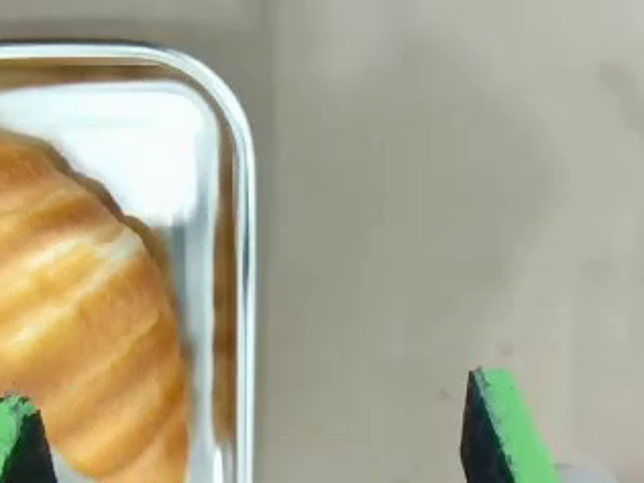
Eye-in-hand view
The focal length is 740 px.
Pixel x=382, y=70 is at a depth of two hundred twenty-five millimetres.
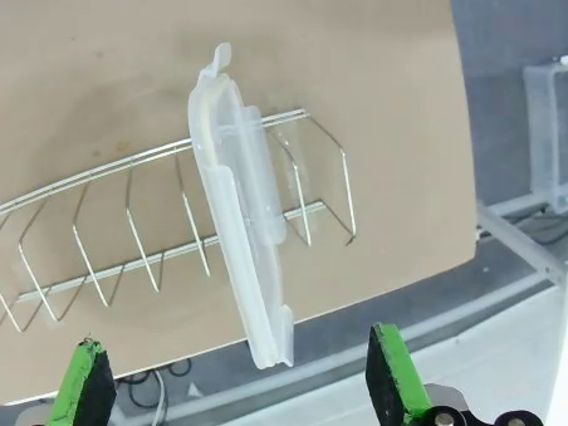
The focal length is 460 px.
Pixel x=128, y=102 is at a depth of three hundred forty-five millimetres.
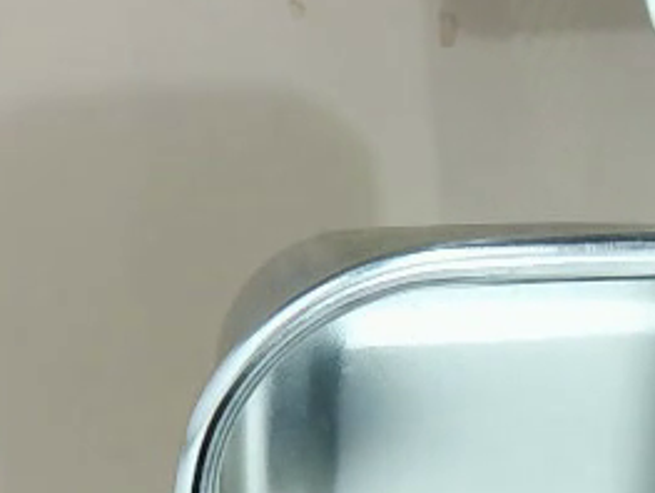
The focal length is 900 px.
Pixel x=267, y=255 is at a depth of three hundred eight millimetres.
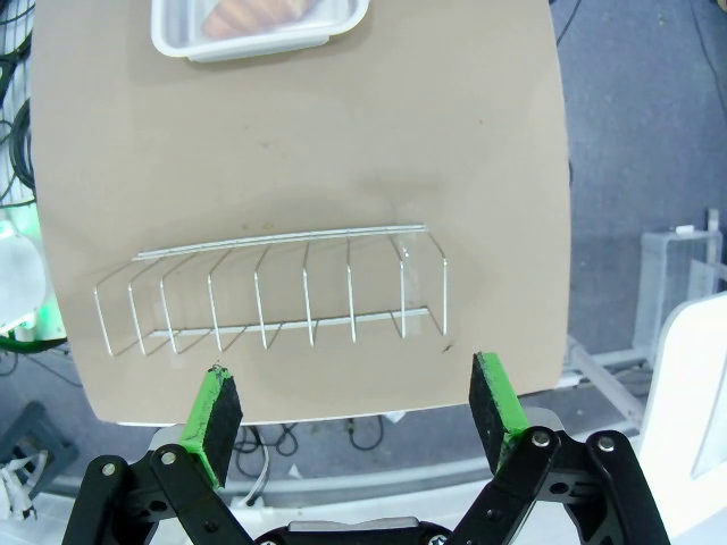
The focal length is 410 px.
Pixel x=180, y=153 is at a depth of three hundred sixty-nine millimetres.
